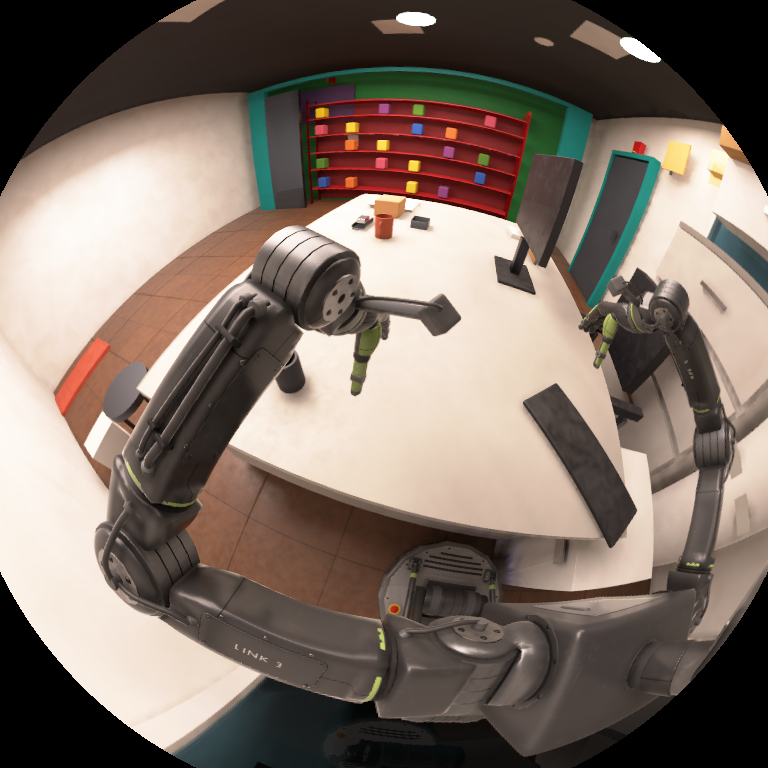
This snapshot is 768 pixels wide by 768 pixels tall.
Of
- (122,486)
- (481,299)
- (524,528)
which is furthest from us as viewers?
(481,299)

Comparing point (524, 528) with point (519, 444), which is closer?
point (524, 528)

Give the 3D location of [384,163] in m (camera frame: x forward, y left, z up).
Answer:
(3.410, -0.009, 3.926)

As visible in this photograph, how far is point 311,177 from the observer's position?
12.730 feet

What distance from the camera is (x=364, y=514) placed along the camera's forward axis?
46.27 inches

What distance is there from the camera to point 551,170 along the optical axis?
61.8cm

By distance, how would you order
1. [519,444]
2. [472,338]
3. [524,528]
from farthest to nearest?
[472,338], [519,444], [524,528]

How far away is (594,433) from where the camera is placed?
613mm

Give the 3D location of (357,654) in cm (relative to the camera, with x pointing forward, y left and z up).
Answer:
(11.6, 2.0, -20.3)

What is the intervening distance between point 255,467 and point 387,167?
530.0 cm

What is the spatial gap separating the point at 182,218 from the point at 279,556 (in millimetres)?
5098

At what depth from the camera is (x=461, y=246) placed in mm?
1299

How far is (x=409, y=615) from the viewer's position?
0.63 meters

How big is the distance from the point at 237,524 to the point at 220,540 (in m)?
0.15

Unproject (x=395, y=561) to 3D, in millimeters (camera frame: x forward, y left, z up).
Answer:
(950, -51, -782)

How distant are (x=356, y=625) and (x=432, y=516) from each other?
36.9cm

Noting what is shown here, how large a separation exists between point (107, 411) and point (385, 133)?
5.17 m

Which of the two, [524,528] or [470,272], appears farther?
[470,272]

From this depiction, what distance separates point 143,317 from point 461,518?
3.66m

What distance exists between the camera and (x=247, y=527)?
1.07 meters

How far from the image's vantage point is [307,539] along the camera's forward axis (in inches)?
42.33

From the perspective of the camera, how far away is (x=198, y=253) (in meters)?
3.05

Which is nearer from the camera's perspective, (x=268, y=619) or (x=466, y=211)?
(x=268, y=619)
